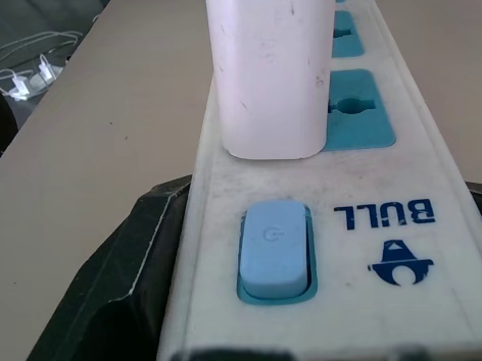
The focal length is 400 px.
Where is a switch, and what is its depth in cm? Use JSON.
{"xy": [273, 247], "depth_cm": 6.7}
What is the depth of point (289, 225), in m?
0.070
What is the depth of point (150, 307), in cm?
6.2
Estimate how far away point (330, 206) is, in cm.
7.6
